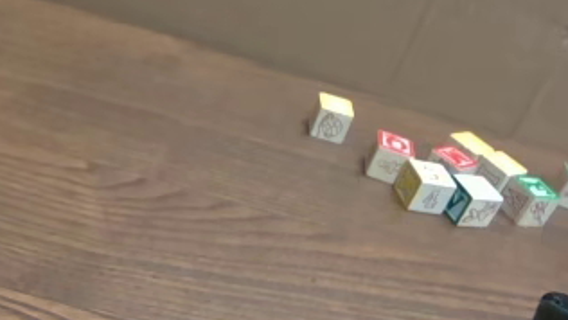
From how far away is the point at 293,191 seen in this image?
444 mm

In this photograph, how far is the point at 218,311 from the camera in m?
0.323

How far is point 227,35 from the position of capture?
0.614m

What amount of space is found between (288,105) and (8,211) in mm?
297

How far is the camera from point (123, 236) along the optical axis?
13.49 inches

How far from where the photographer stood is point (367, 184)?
487 mm

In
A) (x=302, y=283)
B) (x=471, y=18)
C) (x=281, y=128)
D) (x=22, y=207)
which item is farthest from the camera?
(x=471, y=18)

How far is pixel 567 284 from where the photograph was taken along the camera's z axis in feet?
1.516

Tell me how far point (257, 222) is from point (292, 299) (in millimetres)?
66

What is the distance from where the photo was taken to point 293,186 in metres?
0.448

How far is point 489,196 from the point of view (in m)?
0.471

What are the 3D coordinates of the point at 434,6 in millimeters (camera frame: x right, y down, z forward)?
(149, -155, 596)

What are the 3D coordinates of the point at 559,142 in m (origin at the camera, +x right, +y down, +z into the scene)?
(0.300, -0.020, 0.679)

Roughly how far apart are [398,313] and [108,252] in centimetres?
17.9

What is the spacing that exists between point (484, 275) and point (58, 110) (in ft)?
1.090

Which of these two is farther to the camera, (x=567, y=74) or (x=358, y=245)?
(x=567, y=74)

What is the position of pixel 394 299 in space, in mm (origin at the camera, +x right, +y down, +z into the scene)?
(68, 87, 383)

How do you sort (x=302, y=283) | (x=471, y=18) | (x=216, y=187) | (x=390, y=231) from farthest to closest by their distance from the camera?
(x=471, y=18)
(x=390, y=231)
(x=216, y=187)
(x=302, y=283)

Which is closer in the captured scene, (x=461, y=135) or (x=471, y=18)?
(x=461, y=135)

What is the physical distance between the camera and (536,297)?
436 mm

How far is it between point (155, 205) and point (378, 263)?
154 millimetres

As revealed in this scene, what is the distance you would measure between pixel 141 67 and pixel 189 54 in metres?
0.070

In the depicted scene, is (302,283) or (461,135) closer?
(302,283)
